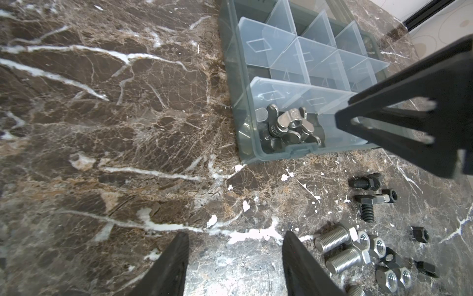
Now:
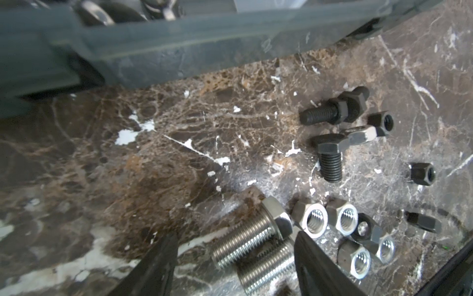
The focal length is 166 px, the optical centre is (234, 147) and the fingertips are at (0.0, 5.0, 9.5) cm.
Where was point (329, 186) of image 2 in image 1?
[366, 226]
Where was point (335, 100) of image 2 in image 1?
[366, 177]
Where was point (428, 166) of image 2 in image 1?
[423, 228]
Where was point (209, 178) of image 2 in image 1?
[312, 205]
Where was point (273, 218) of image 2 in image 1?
[348, 229]
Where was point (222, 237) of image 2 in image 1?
[321, 236]
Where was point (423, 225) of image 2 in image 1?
[427, 269]
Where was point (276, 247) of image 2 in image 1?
[343, 250]
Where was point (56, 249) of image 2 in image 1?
[260, 221]
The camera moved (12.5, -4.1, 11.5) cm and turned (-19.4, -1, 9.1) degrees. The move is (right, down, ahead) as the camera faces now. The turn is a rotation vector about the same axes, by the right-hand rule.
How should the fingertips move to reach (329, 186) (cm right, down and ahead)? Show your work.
In image 1: (366, 226)
Lens distortion: small, but non-square pixels can throw off triangulation
Depth by eye: about 14.3 cm
Right of the camera: about 8.3 cm
Down from the camera: about 3.2 cm
From the fingertips = (right, down, depth) - fingertips = (8.3, 3.2, 14.3) - (0.0, 5.0, 9.5) = (8.3, -1.8, 4.8) cm
Would the fingertips close on that exact spot? no
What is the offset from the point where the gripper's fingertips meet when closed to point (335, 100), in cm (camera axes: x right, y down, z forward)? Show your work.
In image 1: (366, 177)
Lens distortion: small
With the camera's turn undone = (366, 177) rotated by (19.4, 1, -9.1) degrees = (372, 98)
Disparity in x = 372 - 335 = 37 px
Pixels from centre = 372 - 234 = 138 px
Depth = (focal length * move right - pixels from centre * move ahead) / disparity = (166 * 12.5 - 138 * 11.5) / 37 = (2075 - 1587) / 37 = 488 / 37 = 13.2 cm
Right of the camera: about 8.1 cm
Down from the camera: about -3.5 cm
From the fingertips = (right, down, depth) - fingertips = (8.1, -3.5, 13.2) - (0.0, 5.0, 9.5) = (8.1, -8.5, 3.7) cm
Would the fingertips close on that exact spot? no
